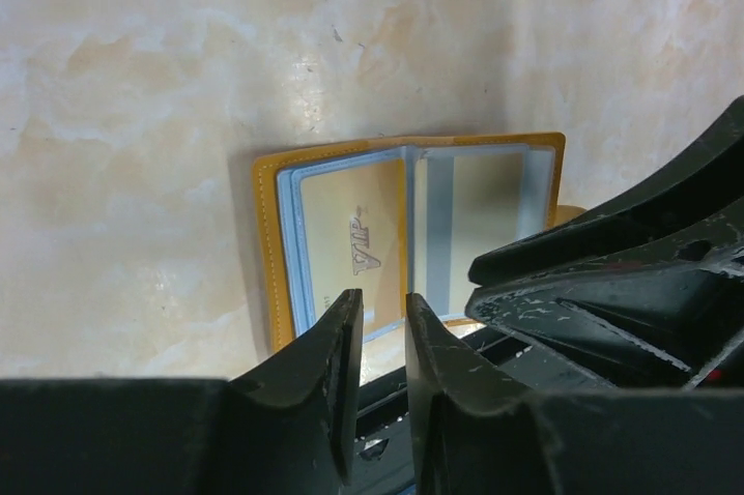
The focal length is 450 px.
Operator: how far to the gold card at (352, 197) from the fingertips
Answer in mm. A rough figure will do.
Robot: 65 mm
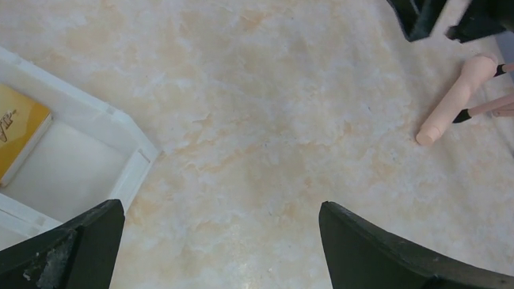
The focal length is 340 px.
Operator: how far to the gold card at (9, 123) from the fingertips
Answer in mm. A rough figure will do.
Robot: 277 mm
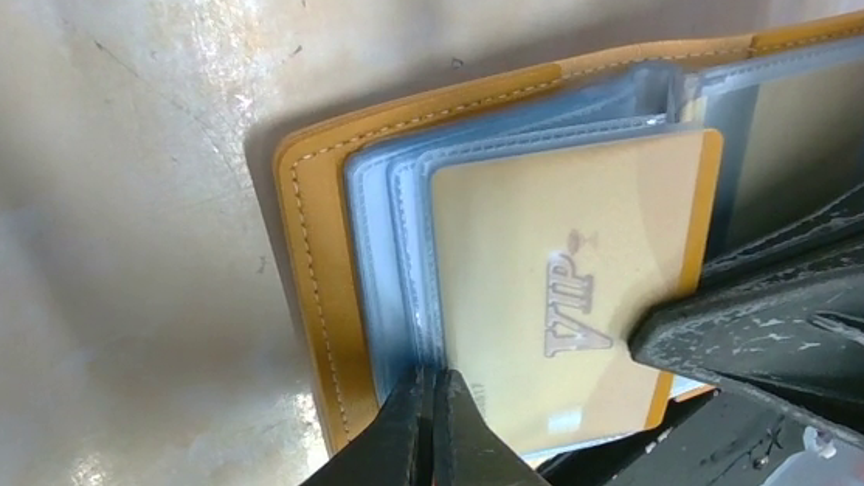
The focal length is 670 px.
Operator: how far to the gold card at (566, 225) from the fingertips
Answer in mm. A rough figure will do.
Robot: 48 mm
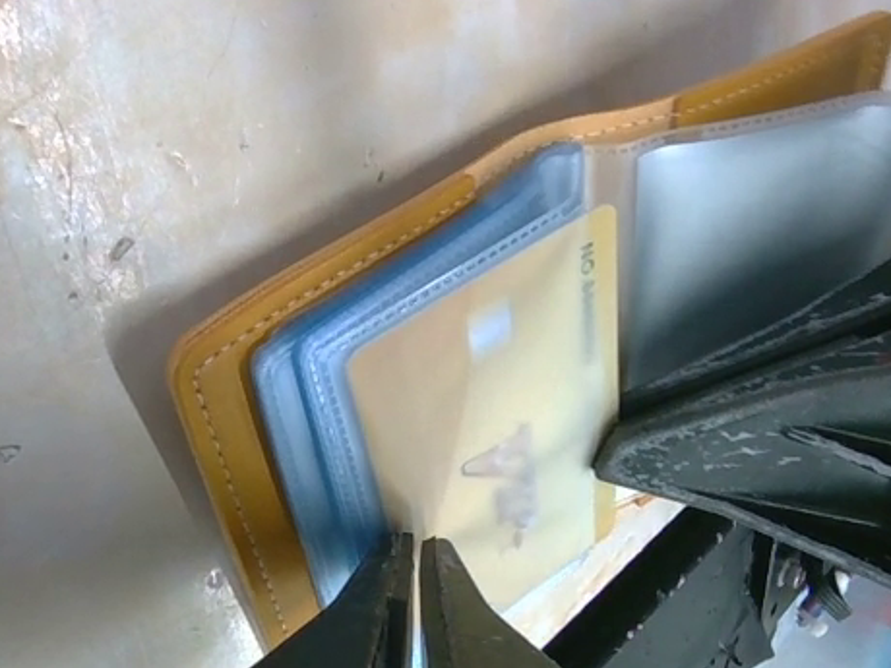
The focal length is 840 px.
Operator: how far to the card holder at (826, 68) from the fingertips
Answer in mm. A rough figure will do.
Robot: 125 mm
